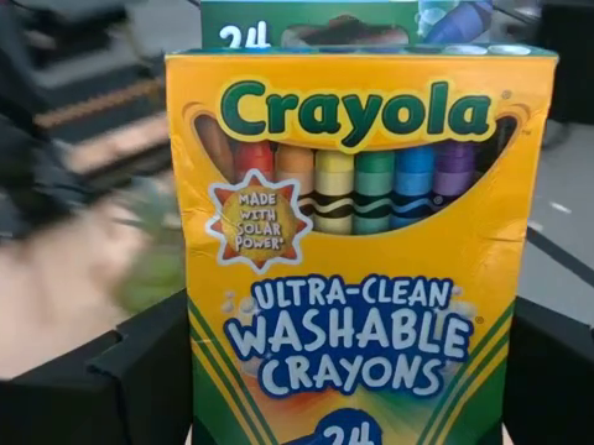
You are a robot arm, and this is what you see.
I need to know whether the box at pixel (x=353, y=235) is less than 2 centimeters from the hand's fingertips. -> No.
